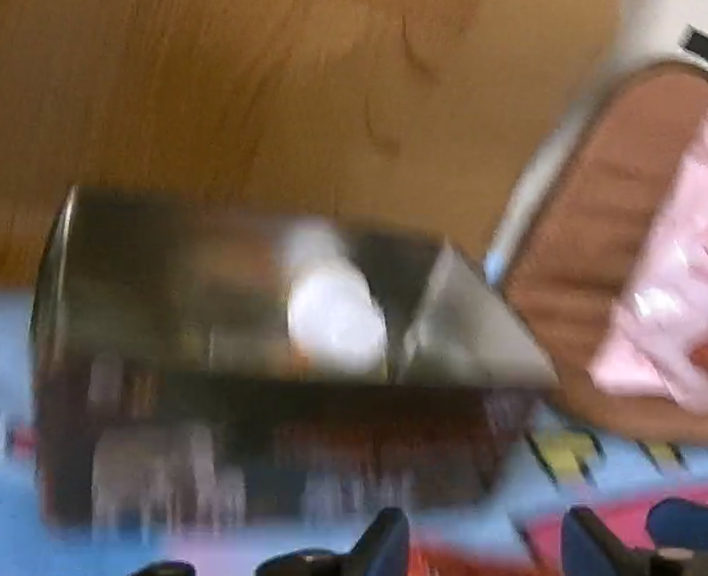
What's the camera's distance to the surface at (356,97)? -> about 0.377 meters
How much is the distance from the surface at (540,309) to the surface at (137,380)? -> about 0.355 meters
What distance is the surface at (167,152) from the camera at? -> about 0.369 meters
